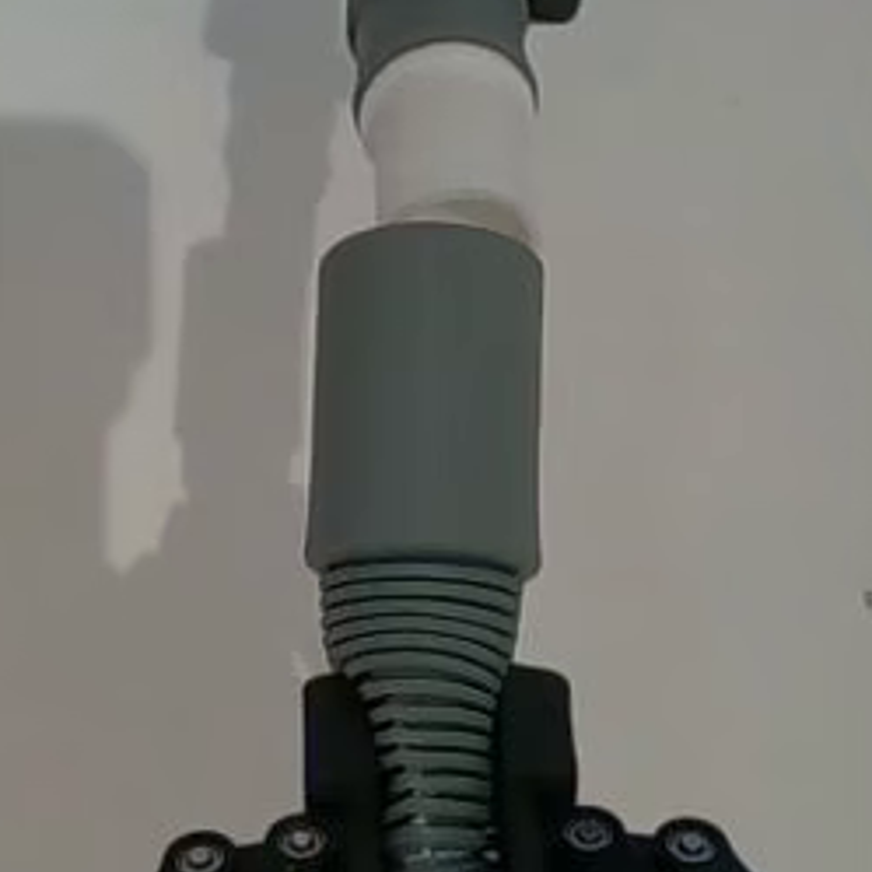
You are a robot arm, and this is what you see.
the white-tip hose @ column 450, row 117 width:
2.2 cm
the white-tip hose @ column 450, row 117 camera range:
18.1 cm
